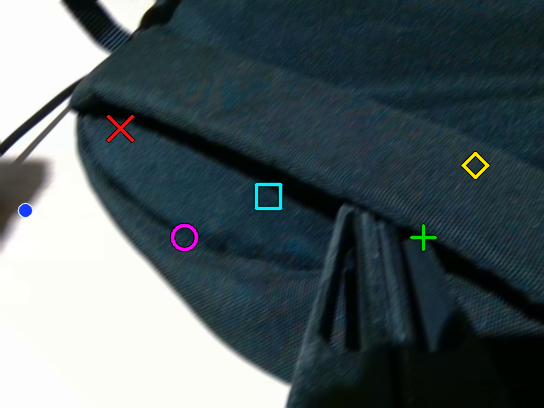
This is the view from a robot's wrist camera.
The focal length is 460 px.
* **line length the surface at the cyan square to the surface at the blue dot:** 19.4 centimetres.
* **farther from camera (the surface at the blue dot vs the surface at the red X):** The surface at the blue dot.
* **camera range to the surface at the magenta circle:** 14.4 centimetres.
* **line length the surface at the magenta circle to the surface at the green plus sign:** 7.6 centimetres.
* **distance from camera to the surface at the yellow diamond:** 10.4 centimetres.
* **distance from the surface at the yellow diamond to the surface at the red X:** 11.6 centimetres.
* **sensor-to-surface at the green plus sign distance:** 9.6 centimetres.
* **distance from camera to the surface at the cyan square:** 14.1 centimetres.
